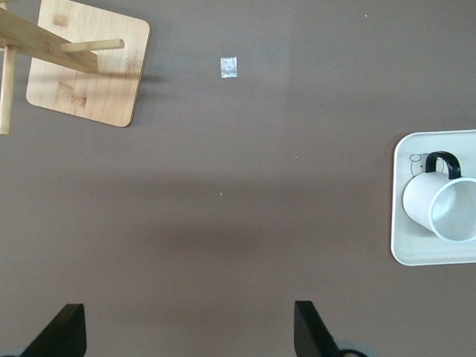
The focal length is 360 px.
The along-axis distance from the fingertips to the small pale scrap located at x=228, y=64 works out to 38.9 cm.
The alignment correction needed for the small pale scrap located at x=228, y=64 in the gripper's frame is 3.1 cm right and 19.7 cm up.
